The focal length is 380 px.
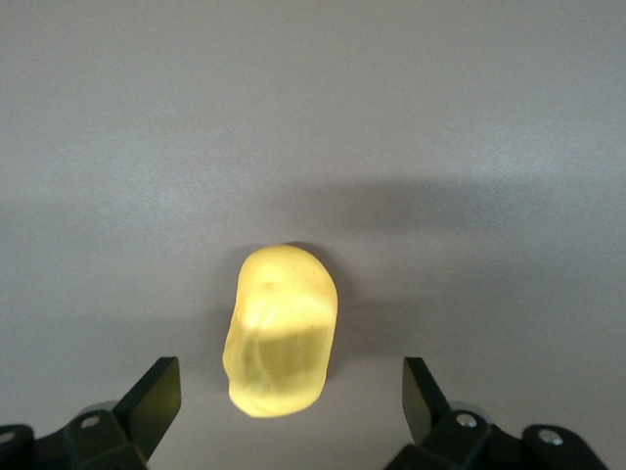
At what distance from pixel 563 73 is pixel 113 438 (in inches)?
10.62

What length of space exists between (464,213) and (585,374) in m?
0.126

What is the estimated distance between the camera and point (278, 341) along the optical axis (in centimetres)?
18.2

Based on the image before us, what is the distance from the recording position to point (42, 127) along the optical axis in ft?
0.696

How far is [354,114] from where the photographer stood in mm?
215

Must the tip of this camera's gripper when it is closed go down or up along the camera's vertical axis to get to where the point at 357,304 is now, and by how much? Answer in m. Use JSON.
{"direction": "up", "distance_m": 0.024}

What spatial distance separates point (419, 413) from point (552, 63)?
207mm

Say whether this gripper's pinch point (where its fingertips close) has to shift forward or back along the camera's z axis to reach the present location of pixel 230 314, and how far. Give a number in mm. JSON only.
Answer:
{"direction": "forward", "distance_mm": 60}

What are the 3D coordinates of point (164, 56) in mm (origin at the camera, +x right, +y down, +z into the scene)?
(-85, -102, 211)

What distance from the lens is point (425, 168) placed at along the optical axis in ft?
0.716

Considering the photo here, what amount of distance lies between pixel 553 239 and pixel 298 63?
0.591ft

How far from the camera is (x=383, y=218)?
0.221 m

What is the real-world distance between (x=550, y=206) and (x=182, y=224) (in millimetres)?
215

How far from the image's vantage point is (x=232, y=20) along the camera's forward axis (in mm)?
210

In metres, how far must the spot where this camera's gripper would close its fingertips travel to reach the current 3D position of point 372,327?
0.077

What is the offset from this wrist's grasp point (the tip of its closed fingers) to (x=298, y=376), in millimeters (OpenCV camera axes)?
(2, 6, 23)

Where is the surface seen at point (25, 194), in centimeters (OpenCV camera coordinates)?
(-16.6, -2.6, 21.5)

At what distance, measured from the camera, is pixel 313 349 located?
0.186m

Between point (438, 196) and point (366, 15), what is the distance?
0.359ft

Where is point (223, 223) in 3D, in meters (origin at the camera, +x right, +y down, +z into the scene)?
(-0.054, -0.009, 0.220)

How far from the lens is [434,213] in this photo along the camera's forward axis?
0.724ft

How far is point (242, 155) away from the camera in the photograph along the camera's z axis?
0.217 m
